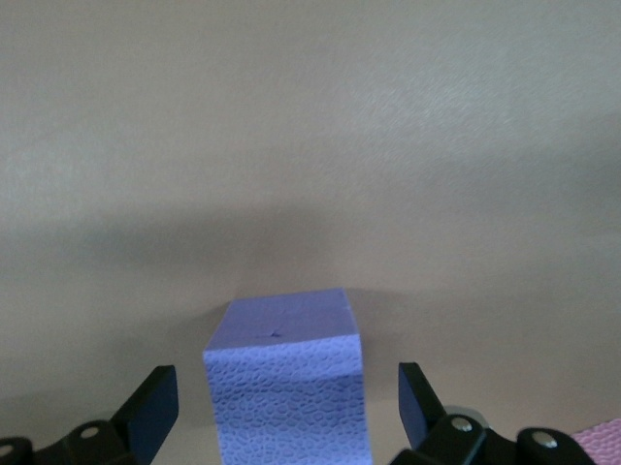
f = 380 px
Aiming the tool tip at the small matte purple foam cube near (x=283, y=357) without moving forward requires 0 millimeters left and 16 millimeters up.
